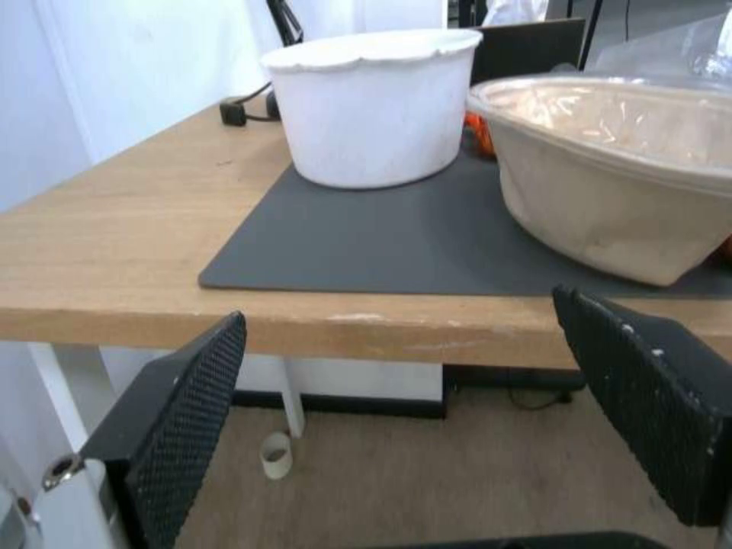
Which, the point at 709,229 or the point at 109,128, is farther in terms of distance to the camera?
the point at 109,128

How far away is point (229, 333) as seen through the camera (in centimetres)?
10.7

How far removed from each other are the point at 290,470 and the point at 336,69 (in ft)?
3.038

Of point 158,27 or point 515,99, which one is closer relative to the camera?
point 515,99

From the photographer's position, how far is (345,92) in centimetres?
30.3

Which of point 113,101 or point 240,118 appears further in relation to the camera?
point 113,101

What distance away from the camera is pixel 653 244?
183mm

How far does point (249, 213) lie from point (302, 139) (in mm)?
72

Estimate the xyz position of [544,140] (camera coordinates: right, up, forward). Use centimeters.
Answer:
(9.1, 5.1, 18.6)

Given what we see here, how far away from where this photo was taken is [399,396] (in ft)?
3.626

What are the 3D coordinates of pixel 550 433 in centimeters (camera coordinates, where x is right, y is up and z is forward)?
(54.1, -34.2, 107.3)

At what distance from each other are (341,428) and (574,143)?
103.6 centimetres

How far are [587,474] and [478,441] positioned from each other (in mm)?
283

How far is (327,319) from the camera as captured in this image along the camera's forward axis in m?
0.215

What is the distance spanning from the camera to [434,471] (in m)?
1.007

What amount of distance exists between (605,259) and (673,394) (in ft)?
0.499

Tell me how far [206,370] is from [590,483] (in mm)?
1145

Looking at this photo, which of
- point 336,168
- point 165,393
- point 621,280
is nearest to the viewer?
point 165,393

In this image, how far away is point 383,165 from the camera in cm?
33.1

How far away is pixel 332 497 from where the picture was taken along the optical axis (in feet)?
3.179

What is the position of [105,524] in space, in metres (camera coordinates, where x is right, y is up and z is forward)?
(-0.044, -0.032, 0.062)

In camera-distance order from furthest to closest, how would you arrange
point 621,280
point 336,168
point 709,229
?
point 336,168, point 621,280, point 709,229

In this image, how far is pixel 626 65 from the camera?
0.454m
